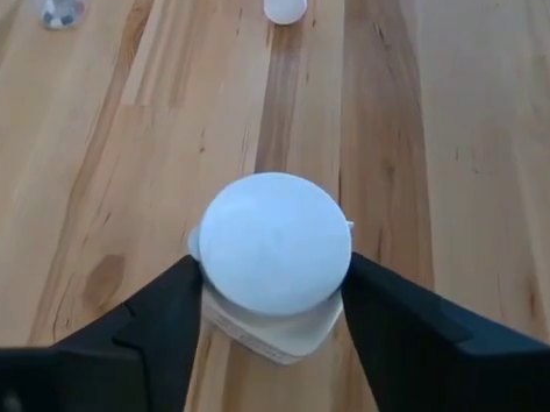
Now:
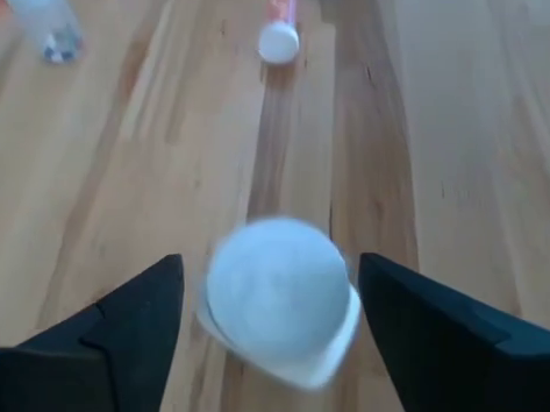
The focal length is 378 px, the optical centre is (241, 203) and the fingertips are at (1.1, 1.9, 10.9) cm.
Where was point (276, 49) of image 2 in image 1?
[282, 8]
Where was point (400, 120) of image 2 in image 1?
[413, 81]
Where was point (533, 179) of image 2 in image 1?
out of view
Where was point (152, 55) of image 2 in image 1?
[155, 17]
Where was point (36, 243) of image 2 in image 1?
[40, 215]
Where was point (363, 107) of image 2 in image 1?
[373, 66]
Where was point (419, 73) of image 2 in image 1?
[433, 31]
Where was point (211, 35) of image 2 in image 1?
out of view
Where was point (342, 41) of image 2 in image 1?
out of view
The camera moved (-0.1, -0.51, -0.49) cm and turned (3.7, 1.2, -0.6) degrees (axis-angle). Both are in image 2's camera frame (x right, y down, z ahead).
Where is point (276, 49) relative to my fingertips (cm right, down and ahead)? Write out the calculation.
In image 1: (282, 8)
Lens distortion: small, but there's too little parallax to triangulate reliably
Estimated depth ≈ 24.7 cm
Right of the camera = (x - centre x) · depth / focal length = (276 - 241) · 24.7 / 378 = 2.3 cm
Down from the camera = (y - centre y) · depth / focal length = (49 - 203) · 24.7 / 378 = -10.1 cm
Offset = (right, down, depth) - fingertips = (2.3, -10.1, 24.7) - (1.1, 1.9, 10.9) = (1.2, -12.0, 13.8) cm
Between the fingers? no
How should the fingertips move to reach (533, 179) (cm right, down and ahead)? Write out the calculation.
In image 1: out of view, so can't triangulate
Estimated depth ≈ 20.0 cm
Right of the camera ≈ 15.6 cm
Down from the camera ≈ -1.2 cm
Offset = (right, down, depth) - fingertips = (15.6, -1.2, 20.0) - (1.1, 1.9, 10.9) = (14.5, -3.1, 9.1) cm
Between the fingers? no
